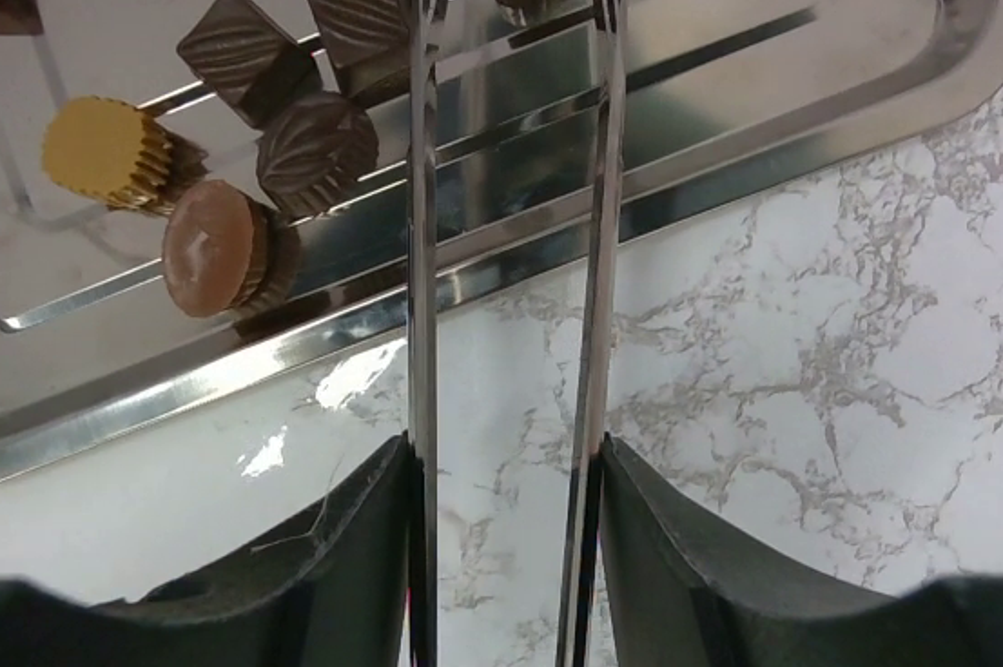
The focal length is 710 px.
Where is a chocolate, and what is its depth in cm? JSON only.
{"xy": [321, 145], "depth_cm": 18.7}
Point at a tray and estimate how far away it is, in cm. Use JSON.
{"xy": [797, 46], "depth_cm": 19.5}
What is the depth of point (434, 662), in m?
0.202
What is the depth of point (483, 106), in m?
0.200
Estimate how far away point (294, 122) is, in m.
0.186
